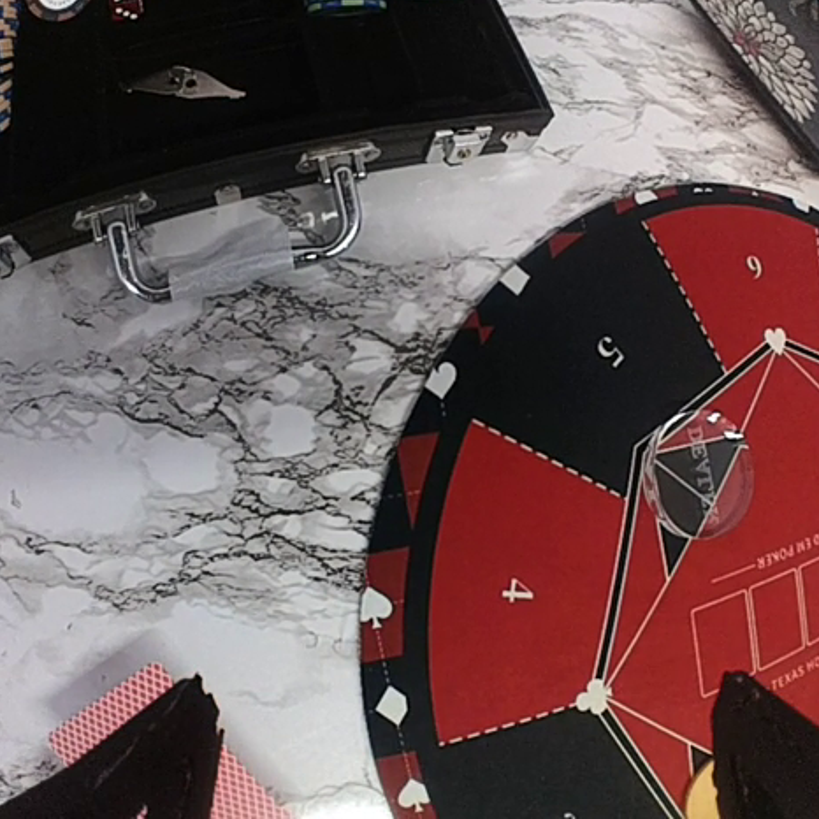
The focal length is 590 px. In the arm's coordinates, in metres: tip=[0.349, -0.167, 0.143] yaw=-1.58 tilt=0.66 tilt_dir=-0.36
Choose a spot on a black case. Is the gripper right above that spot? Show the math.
Black case: pixel (413, 71)
Spot straight below the gripper: (376, 609)
Gap right in the image ≈ 0.010 m
Gap up in the image ≈ 0.234 m
Image right, in the arm's axes = (cos(yaw), sin(yaw)) = (cos(-1.58), sin(-1.58)) = (-0.009, -1.000)
Image up, in the arm's axes = (-sin(yaw), cos(yaw)) = (1.000, -0.009)
Move = gap right * image right + gap up * image up = 0.010 * (-0.009, -1.000) + 0.234 * (1.000, -0.009) = (0.234, -0.012) m
Target = tip + move = (0.349, -0.167) + (0.234, -0.012) = (0.583, -0.179) m
Length of the move = sqrt(0.234^2 + (-0.012)^2) = 0.234 m
Lined up (within 0.02 m)? 0.234 >= 0.02, so no
